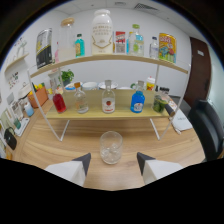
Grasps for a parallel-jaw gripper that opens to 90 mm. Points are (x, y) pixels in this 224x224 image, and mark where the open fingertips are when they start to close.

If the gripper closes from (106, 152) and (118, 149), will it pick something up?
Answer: No

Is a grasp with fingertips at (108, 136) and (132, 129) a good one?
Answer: No

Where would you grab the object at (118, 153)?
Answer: [[97, 145], [125, 144]]

